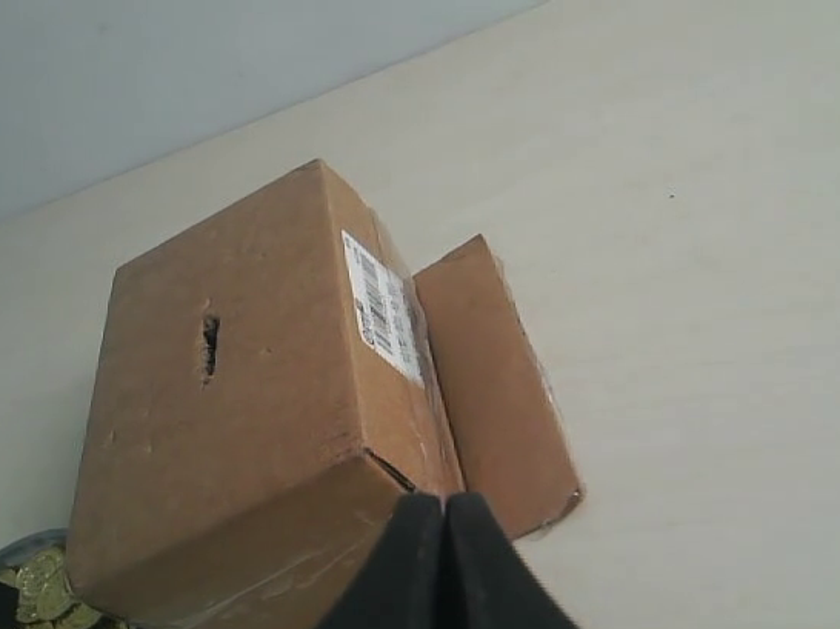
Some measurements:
how much sideways and how much vertical for the gripper to target the gold coin located at 53,600
Left 207 mm, then down 207 mm

Tell me which way, left or right, the TCP should go for the white barcode label.
Left

Before grasping the box located at 273,403, does the gripper need to go left? Write 1 for yes and 0 for no.
1

Please estimate how far the white barcode label lies ahead of the gripper tips along its pointing axis.
227 mm

